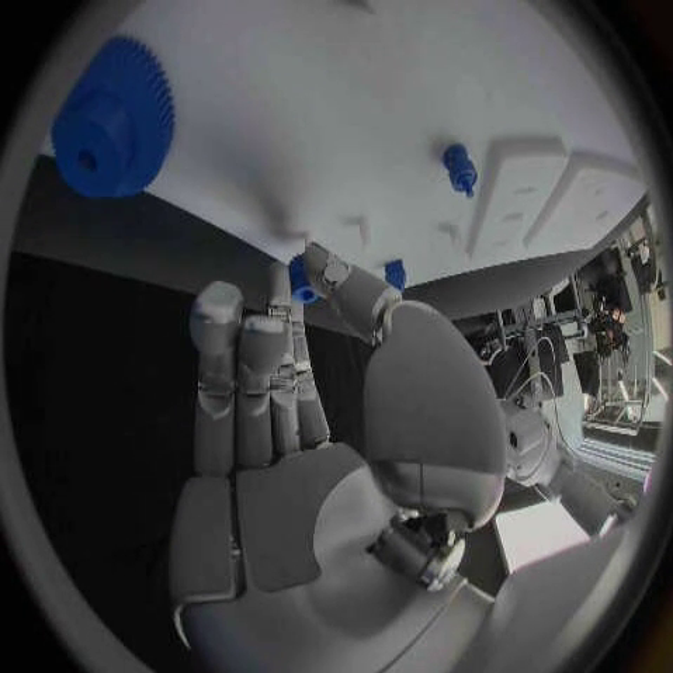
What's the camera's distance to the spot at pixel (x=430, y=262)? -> about 0.184m
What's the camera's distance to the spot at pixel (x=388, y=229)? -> about 0.133m
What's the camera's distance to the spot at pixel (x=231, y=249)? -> about 0.138m
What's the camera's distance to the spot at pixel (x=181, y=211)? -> about 0.086m
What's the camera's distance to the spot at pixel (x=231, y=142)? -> about 0.058m
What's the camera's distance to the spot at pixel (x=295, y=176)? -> about 0.084m
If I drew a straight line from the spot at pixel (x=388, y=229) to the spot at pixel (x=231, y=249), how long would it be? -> about 0.128m
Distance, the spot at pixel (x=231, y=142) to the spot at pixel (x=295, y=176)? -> about 0.036m
